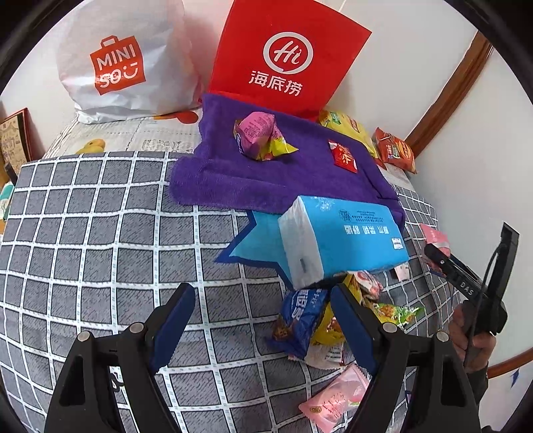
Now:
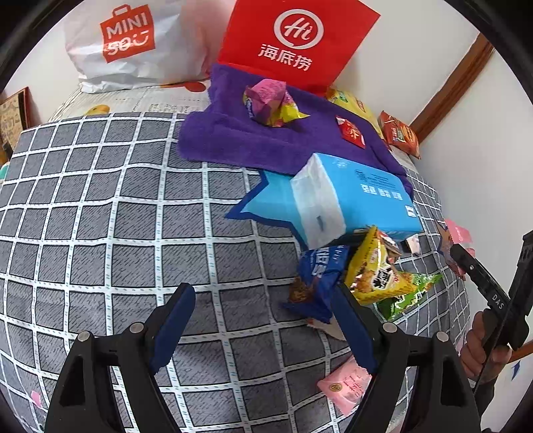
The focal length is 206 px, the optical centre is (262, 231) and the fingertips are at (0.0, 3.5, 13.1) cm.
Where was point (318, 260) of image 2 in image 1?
[297, 303]
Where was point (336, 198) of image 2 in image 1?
[316, 245]
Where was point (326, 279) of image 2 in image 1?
[303, 321]
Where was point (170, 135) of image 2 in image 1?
[162, 177]
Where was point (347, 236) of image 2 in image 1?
[326, 281]
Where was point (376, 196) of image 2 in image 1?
[359, 235]
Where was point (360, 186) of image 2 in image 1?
[343, 227]
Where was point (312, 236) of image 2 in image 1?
[296, 276]
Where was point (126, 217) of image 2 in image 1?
[126, 263]
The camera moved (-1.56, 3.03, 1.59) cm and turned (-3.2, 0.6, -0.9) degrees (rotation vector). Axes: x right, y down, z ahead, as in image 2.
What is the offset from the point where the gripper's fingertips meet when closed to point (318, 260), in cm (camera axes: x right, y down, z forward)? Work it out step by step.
In image 1: (297, 303)
Lens distortion: too large to triangulate
Depth by eye ≈ 15.5 cm
Right of the camera = (x − centre x) × depth ÷ focal length = (318 − 262) × 15.5 ÷ 206 = 4.2 cm
Down from the camera = (y − centre y) × depth ÷ focal length = (260 − 231) × 15.5 ÷ 206 = 2.2 cm
From the fingertips = (right, down, depth) − fingertips = (4.2, 2.2, 15.5) − (0.0, 3.5, 13.1) = (4.2, -1.3, 2.4) cm
Would the fingertips close on that exact spot? no
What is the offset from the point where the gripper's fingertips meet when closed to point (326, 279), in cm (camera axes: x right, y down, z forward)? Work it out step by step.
In image 1: (303, 321)
Lens distortion: too large to triangulate
Depth by eye ≈ 14.2 cm
Right of the camera ≈ 4.6 cm
Down from the camera ≈ 3.5 cm
From the fingertips = (right, down, depth) − fingertips = (4.6, 3.5, 14.2) − (0.0, 3.5, 13.1) = (4.6, 0.0, 1.1) cm
Would the fingertips close on that exact spot? maybe
